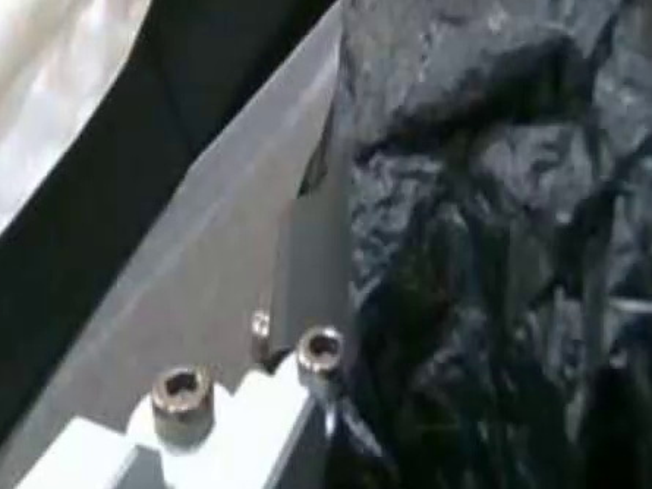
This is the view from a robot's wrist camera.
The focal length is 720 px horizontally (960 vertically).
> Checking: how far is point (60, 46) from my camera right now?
34.5 cm
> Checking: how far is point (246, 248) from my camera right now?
53.5 cm
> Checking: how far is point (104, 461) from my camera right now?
8.3 cm
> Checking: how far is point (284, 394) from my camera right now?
9.4 cm
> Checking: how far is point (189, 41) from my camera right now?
50.4 cm
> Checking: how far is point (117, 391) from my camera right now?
47.0 cm
